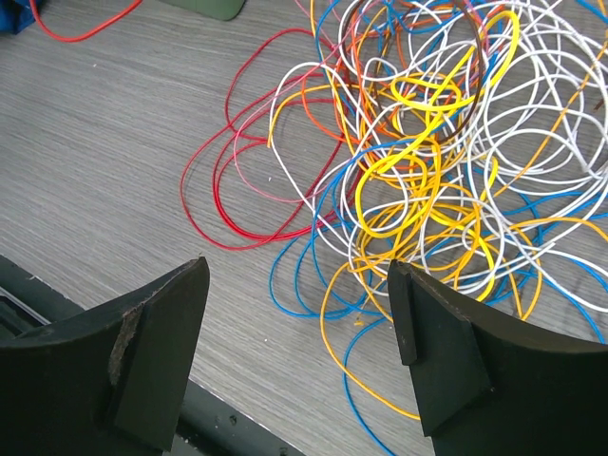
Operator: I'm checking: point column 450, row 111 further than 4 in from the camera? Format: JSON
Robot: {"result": true}
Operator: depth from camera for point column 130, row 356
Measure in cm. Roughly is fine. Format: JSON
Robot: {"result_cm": 9}
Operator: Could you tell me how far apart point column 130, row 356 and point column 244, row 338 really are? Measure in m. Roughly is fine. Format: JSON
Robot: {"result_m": 0.21}
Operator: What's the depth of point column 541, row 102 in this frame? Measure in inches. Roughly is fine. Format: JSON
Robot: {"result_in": 9}
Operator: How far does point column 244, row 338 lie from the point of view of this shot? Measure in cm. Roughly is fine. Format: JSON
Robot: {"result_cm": 28}
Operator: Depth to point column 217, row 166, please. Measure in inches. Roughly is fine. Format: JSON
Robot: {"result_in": 12}
